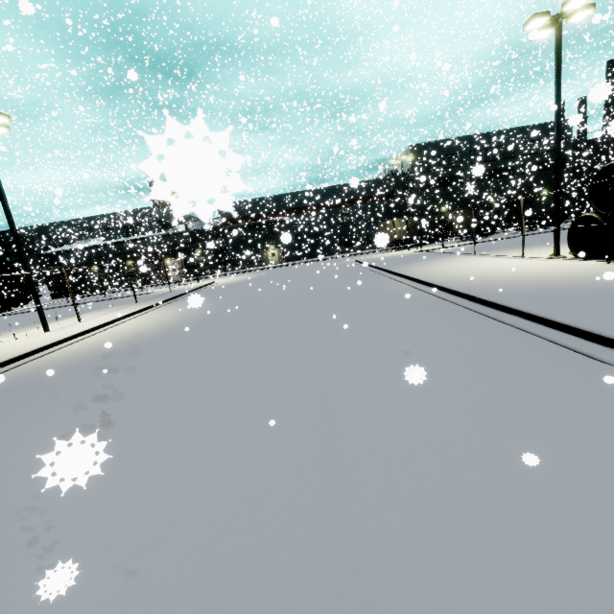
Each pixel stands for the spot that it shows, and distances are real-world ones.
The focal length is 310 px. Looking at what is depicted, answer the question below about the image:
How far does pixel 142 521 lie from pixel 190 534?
25.0 inches

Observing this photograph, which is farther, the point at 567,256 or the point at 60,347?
the point at 567,256

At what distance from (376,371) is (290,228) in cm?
4739

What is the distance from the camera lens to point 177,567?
8.45ft

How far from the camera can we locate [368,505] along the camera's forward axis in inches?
114

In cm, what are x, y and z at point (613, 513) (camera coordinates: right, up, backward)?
(246, -166, -246)

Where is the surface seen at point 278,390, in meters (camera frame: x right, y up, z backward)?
(-0.51, -1.51, -5.52)

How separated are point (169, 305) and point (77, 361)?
11.0 meters

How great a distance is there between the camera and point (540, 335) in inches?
238

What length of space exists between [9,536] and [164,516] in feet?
5.45

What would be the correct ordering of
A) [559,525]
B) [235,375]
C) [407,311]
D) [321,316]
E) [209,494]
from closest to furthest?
[559,525] → [209,494] → [235,375] → [407,311] → [321,316]

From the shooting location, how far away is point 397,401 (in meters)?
4.59

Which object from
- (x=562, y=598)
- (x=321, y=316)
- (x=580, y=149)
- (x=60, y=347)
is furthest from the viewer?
(x=580, y=149)

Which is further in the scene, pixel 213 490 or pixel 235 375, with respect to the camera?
pixel 235 375

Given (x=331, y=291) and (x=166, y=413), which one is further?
(x=331, y=291)

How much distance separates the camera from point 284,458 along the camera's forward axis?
372cm

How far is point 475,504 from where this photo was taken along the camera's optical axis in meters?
2.74

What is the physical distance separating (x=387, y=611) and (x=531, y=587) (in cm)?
99

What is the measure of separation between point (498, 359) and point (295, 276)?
22.1 meters

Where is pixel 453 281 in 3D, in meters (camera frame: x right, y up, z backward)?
(5.68, 0.99, -11.91)

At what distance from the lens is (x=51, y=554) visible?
9.54 ft

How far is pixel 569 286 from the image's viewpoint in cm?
855

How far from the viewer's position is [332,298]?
13727 mm
